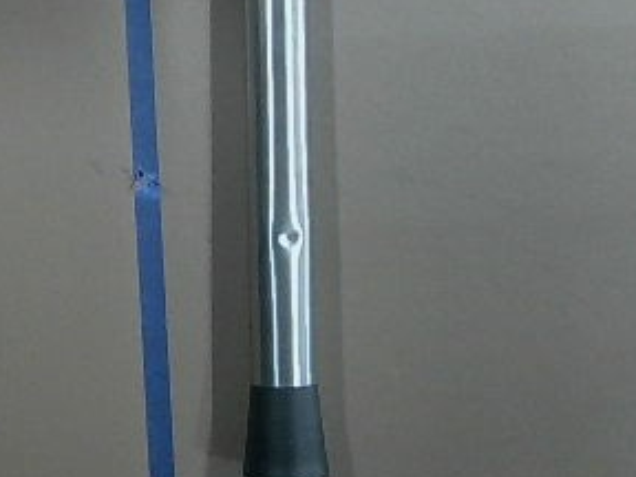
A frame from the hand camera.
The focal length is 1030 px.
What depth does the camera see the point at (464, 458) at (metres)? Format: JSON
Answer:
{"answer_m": 0.420}
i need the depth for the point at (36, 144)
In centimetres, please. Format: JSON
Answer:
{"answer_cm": 38.1}
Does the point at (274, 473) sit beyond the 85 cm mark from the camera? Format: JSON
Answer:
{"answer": false}
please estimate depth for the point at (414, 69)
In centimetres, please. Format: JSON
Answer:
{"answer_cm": 41.1}
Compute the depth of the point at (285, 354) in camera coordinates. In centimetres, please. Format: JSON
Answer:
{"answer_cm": 38.3}
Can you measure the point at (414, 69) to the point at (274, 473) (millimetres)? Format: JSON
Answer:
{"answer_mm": 164}
